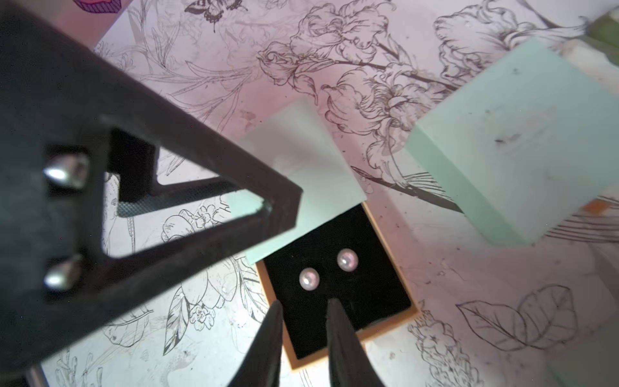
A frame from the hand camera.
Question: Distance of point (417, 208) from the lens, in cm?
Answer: 16.8cm.

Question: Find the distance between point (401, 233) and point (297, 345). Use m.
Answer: 0.105m.

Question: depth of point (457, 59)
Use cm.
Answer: 18.7cm.

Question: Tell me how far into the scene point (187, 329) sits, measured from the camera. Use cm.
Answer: 19.0cm.

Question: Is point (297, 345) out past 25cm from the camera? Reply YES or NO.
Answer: NO.

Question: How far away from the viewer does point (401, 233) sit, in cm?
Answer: 16.7cm.

